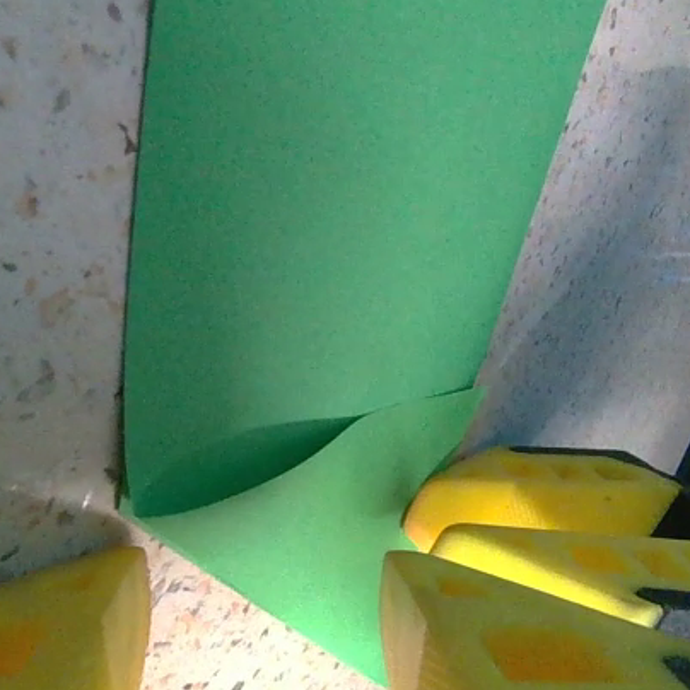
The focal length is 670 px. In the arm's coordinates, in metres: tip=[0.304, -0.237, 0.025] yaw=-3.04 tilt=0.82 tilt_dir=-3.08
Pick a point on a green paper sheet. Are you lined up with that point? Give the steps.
Green paper sheet: pixel (359, 93)
Spot straight below the gripper: (199, 537)
Error right in the picture ~ 0.033 m
Error up in the picture ~ 0.060 m
Picture right, in the arm's axes = (cos(yaw), sin(yaw)) = (cos(-3.04), sin(-3.04)) = (-0.995, -0.101)
Picture up, in the arm's axes = (-sin(yaw), cos(yaw)) = (0.101, -0.995)
Move = error right * picture right + error up * picture up = 0.033 * (-0.995, -0.101) + 0.060 * (0.101, -0.995) = (-0.027, -0.063) m
Target = tip + move = (0.304, -0.237) + (-0.027, -0.063) = (0.277, -0.300) m
Length of the move = sqrt((-0.027)**2 + (-0.063)**2) = 0.069 m
Lined up (within 0.02 m)? 0.069 >= 0.02, so no
